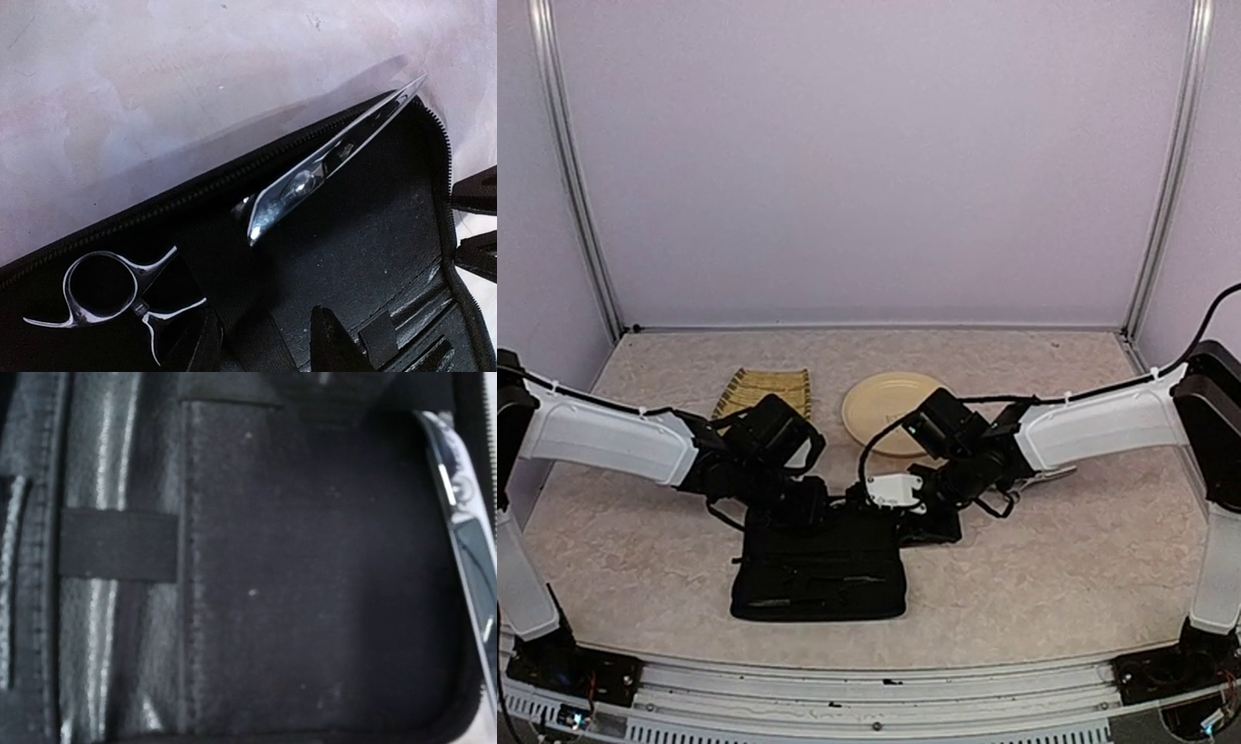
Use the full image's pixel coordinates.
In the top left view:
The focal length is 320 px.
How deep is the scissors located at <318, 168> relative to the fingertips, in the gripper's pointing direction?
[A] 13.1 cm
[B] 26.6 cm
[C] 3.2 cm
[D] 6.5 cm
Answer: C
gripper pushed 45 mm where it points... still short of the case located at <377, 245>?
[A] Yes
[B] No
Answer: B
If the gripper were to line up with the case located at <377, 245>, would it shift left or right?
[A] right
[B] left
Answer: A
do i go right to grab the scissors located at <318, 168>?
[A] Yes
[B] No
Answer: A
